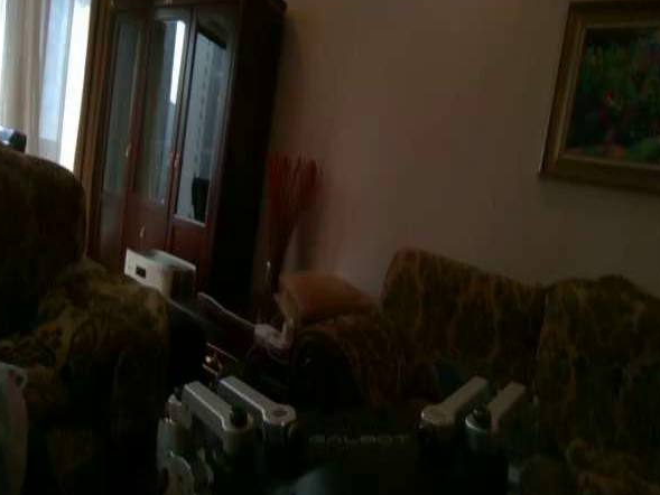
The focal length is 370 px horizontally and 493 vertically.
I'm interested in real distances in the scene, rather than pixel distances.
### Length of the straight line joining the spot at pixel (440, 221) and the spot at pixel (574, 431)?
3.3 feet

### How far is the spot at pixel (440, 204) to the spot at pixel (173, 25)?
7.0 feet

### The spot at pixel (616, 449) nearer to the lens than the spot at pixel (173, 25)?
Yep

### So how far is the spot at pixel (616, 449) from the spot at pixel (194, 237)?
7.8 feet

### Which is more close to camera, the spot at pixel (440, 204) or the spot at pixel (241, 120)?
The spot at pixel (440, 204)

### Which has more distance from the camera: the spot at pixel (574, 431) or the spot at pixel (194, 237)?
The spot at pixel (194, 237)

### What is the distance between the camera and the spot at pixel (440, 221)?
6.9 feet

